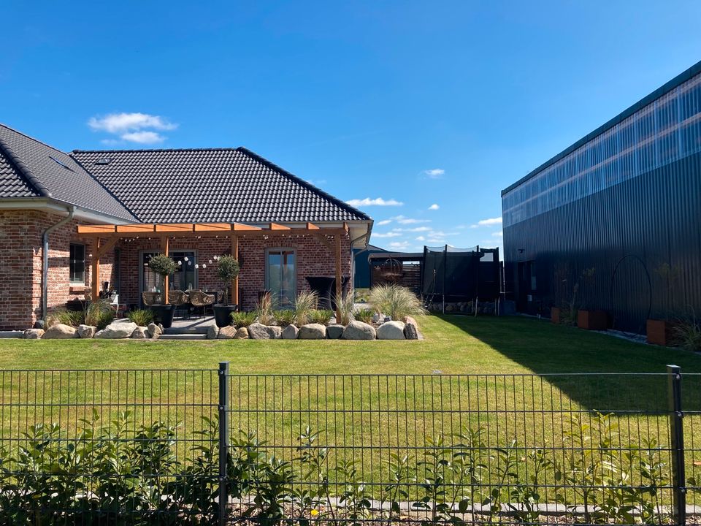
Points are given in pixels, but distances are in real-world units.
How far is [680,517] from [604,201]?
12609 mm

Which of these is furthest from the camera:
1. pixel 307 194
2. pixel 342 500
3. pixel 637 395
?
pixel 307 194

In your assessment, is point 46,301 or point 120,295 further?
point 120,295

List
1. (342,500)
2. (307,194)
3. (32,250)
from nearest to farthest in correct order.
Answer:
(342,500), (32,250), (307,194)

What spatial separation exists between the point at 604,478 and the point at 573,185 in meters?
14.6

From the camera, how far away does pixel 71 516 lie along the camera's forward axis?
103 inches

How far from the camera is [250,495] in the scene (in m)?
2.92

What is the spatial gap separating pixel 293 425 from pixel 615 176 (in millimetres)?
12080

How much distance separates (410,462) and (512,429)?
50.1 inches

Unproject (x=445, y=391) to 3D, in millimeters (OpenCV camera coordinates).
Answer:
(1085, 1471, 5504)

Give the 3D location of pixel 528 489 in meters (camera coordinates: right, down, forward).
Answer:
(0.95, 1.21, 2.56)

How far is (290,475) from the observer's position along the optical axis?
9.15 ft

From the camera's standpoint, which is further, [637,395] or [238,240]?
[238,240]

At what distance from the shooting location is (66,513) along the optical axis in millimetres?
2574

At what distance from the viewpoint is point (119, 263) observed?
14625 millimetres

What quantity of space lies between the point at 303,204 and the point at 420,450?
11948 mm

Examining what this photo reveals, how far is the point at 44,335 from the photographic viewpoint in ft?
33.6

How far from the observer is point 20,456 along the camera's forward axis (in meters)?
2.69

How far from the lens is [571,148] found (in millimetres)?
15742

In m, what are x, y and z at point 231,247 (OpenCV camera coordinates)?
(-3.30, -0.44, 13.33)

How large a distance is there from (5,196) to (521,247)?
60.0ft

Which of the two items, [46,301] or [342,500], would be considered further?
[46,301]

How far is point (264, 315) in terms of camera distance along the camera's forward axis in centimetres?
1073
